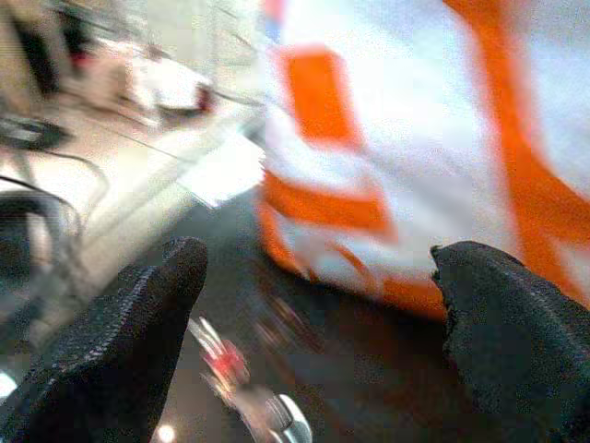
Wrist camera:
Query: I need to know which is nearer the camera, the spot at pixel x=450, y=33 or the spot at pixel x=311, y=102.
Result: the spot at pixel x=450, y=33
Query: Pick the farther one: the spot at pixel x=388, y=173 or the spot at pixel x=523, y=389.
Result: the spot at pixel x=388, y=173
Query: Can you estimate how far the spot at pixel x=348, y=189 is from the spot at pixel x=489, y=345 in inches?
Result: 5.7 in
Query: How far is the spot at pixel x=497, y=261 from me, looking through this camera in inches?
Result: 3.2 in
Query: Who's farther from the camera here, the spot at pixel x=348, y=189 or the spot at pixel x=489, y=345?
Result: the spot at pixel x=348, y=189
